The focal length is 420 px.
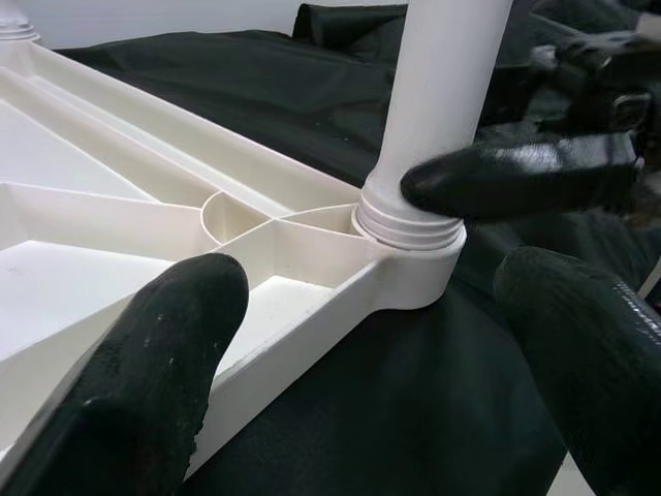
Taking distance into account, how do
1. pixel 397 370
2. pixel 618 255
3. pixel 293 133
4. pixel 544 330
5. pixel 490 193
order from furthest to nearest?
pixel 293 133 → pixel 618 255 → pixel 397 370 → pixel 490 193 → pixel 544 330

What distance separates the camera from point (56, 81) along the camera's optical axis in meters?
0.339

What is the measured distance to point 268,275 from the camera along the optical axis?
0.634 ft

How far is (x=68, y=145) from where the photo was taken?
0.275 metres

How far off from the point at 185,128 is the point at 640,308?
0.266 meters

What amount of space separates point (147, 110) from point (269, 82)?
0.148 m

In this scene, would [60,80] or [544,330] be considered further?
[60,80]

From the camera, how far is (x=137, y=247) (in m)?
0.199

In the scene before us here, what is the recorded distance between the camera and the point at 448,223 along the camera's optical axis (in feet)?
0.579

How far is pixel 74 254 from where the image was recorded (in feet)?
0.644

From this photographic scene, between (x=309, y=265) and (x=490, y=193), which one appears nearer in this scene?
(x=490, y=193)

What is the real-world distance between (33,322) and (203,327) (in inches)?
5.09

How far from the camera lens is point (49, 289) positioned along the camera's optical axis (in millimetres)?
177

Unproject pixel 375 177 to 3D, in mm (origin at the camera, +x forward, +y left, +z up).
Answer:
(178, -17, 30)

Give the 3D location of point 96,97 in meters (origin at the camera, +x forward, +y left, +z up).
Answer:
(0.313, 0.181, 0.114)

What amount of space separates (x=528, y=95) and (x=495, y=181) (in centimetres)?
6.9

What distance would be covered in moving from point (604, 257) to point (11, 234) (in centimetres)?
31.7

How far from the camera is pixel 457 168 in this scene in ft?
0.461

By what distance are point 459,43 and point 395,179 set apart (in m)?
0.054

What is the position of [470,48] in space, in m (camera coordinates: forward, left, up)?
(0.141, -0.046, 0.068)

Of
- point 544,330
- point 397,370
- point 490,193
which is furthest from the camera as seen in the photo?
point 397,370

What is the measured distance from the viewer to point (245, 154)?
245 mm
